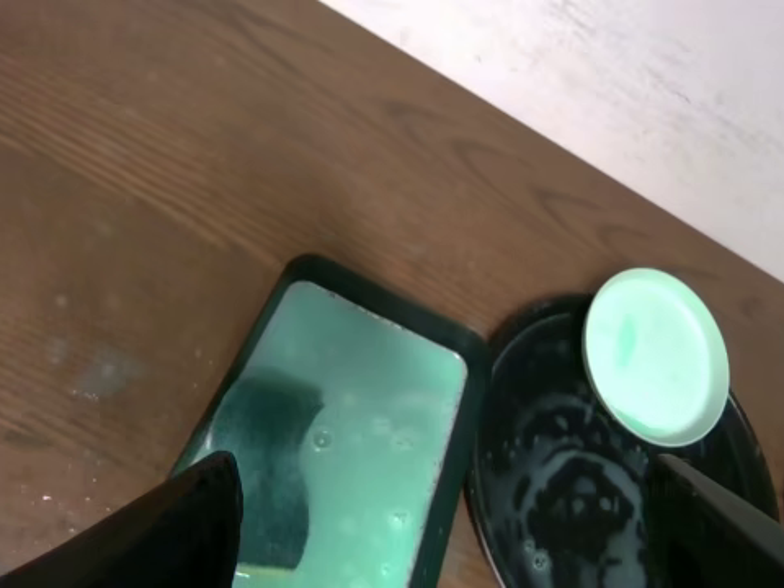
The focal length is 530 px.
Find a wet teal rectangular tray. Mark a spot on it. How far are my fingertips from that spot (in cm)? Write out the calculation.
Where the fingertips would meet: pixel (437, 482), depth ≈ 9.5 cm
Wet teal rectangular tray: pixel (343, 415), depth ≈ 40.8 cm
Forward = object depth - fingertip depth = 40.8 - 9.5 = 31.3 cm
Right of the fingertips ≈ -7.5 cm
Down from the fingertips ≈ 6.0 cm
Total distance = √(forward² + right² + down²) = √(31.3² + (-7.5)² + 6.0²) = 32.7 cm
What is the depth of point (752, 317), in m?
0.70
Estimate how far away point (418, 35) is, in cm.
61.5
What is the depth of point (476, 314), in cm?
51.2
